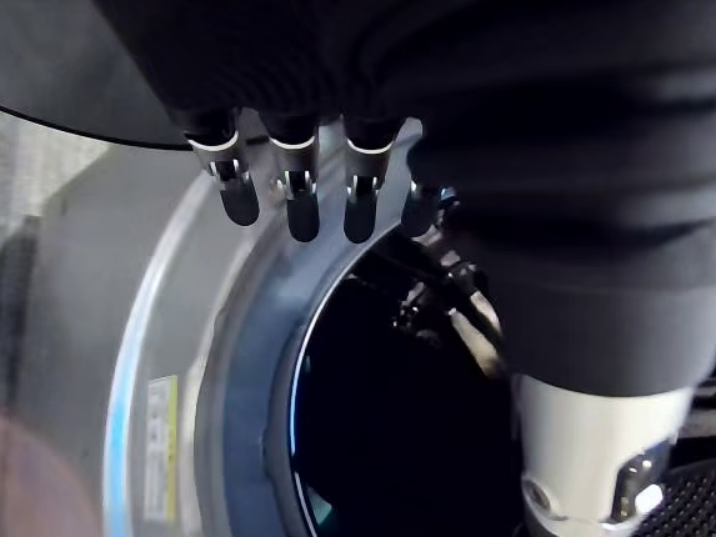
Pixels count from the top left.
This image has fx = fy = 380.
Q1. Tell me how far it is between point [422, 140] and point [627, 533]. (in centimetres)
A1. 10.1 cm.

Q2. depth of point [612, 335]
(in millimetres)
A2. 58 mm.

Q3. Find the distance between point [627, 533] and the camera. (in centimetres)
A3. 8.2 cm.

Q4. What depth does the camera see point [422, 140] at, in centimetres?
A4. 7.2 cm.

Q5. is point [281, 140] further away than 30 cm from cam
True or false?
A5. False.

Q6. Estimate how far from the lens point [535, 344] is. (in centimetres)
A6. 6.8 cm.

